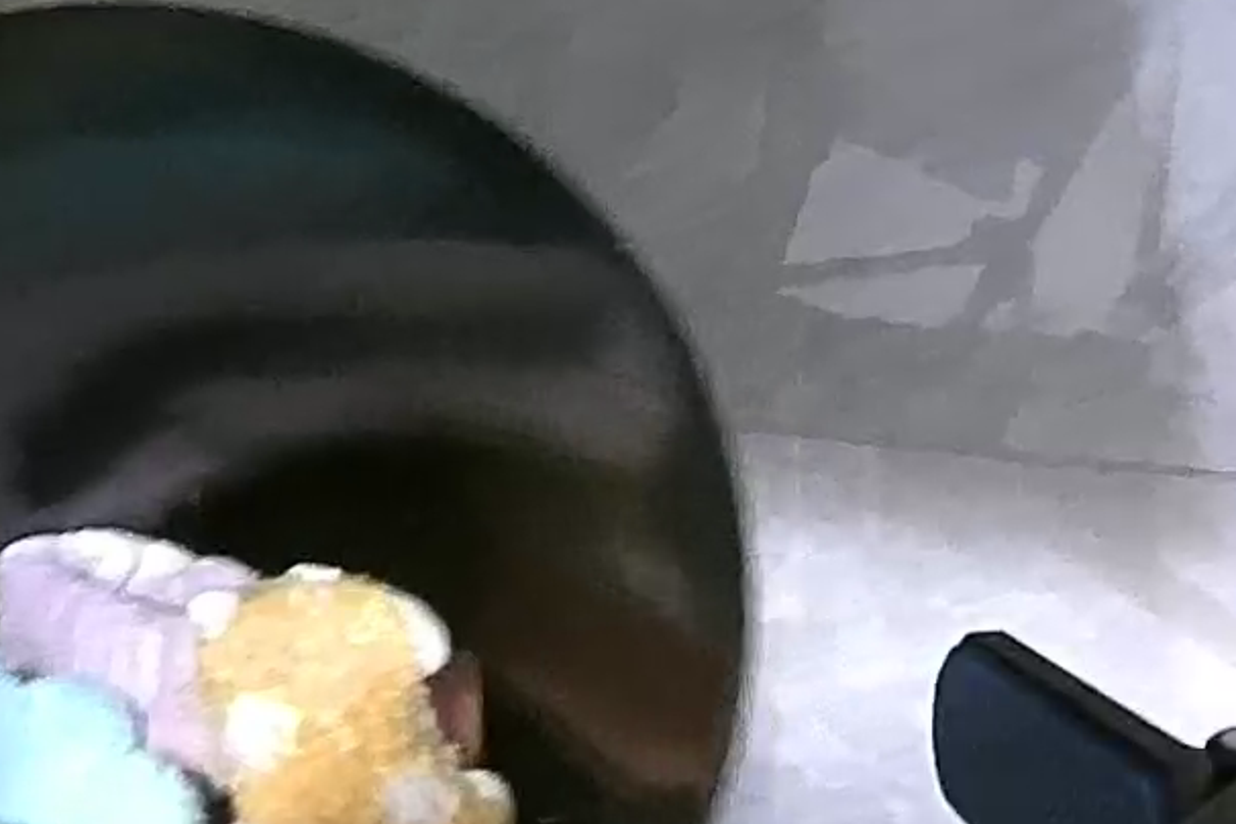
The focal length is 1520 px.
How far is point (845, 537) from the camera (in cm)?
52.6
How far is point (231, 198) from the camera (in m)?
0.318
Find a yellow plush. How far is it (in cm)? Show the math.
Pixel: (313, 670)
Opposite edges: (233, 805), (439, 725)
Apparent size = √((439 − 233)² + (805 − 725)²) = 221 px
Physical size ≈ 5.5 cm
Distance from the camera = focal length × physical size / apparent size = 1520 × 5.5 / 221 = 37.8 cm
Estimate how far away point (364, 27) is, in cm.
64.1
